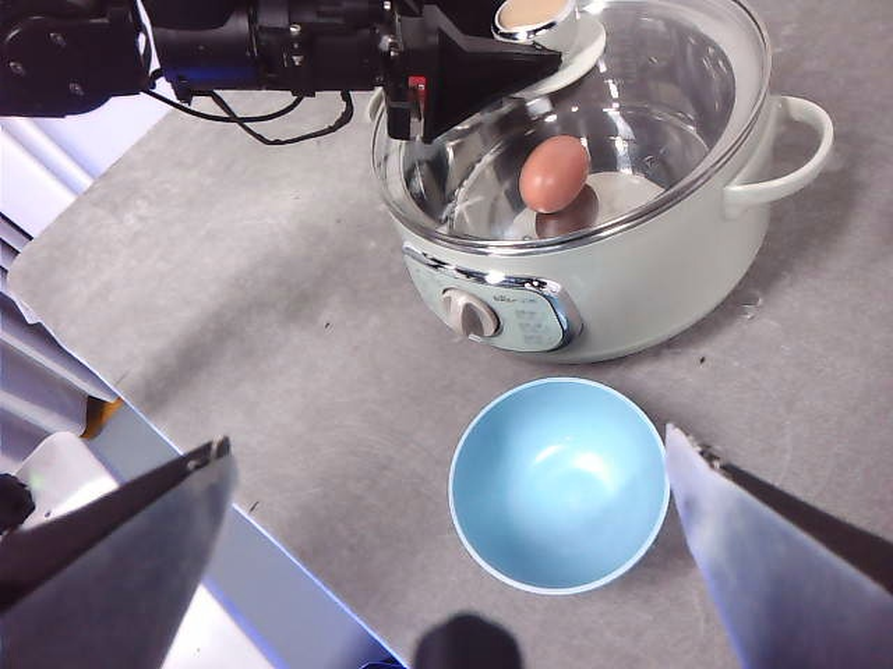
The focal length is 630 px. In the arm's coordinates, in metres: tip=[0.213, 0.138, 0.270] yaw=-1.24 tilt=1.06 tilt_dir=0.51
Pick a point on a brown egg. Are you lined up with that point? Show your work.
Brown egg: at (554, 173)
Where the gripper would land if it went straight down: below the image
Gap right in the image: about 0.019 m
Gap up in the image: about 0.281 m
Image right, in the arm's axes = (cos(yaw), sin(yaw)) = (cos(-1.24), sin(-1.24)) = (0.325, -0.946)
Image up, in the arm's axes = (-sin(yaw), cos(yaw)) = (0.946, 0.325)
Move = gap right * image right + gap up * image up = 0.019 * (0.325, -0.946) + 0.281 * (0.946, 0.325) = (0.272, 0.073) m
Goal = tip + move = (0.213, 0.138) + (0.272, 0.073) = (0.485, 0.211) m
Distance to move = sqrt(0.272^2 + 0.073^2) = 0.282 m
Lined up (within 0.02 m)? 0.282 >= 0.02, so no
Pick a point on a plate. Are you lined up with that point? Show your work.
Plate: at (558, 481)
Where the gripper would land if it went straight down: below the image
Gap right in the image: about -0.007 m
Gap up in the image: about 0.102 m
Image right, in the arm's axes = (cos(yaw), sin(yaw)) = (cos(-1.24), sin(-1.24)) = (0.325, -0.946)
Image up, in the arm's axes = (-sin(yaw), cos(yaw)) = (0.946, 0.325)
Move = gap right * image right + gap up * image up = -0.007 * (0.325, -0.946) + 0.102 * (0.946, 0.325) = (0.094, 0.040) m
Goal = tip + move = (0.213, 0.138) + (0.094, 0.040) = (0.307, 0.178) m
Distance to move = sqrt(0.094^2 + 0.040^2) = 0.102 m
Lined up (within 0.02 m)? 0.102 >= 0.02, so no
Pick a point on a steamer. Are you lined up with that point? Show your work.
Steamer: at (656, 293)
Where the gripper would land if it went straight down: below the image
Gap right in the image: about 0.066 m
Gap up in the image: about 0.174 m
Image right, in the arm's axes = (cos(yaw), sin(yaw)) = (cos(-1.24), sin(-1.24)) = (0.325, -0.946)
Image up, in the arm's axes = (-sin(yaw), cos(yaw)) = (0.946, 0.325)
Move = gap right * image right + gap up * image up = 0.066 * (0.325, -0.946) + 0.174 * (0.946, 0.325) = (0.186, -0.006) m
Goal = tip + move = (0.213, 0.138) + (0.186, -0.006) = (0.399, 0.132) m
Distance to move = sqrt(0.186^2 + (-0.006)^2) = 0.186 m
Lined up (within 0.02 m)? 0.186 >= 0.02, so no
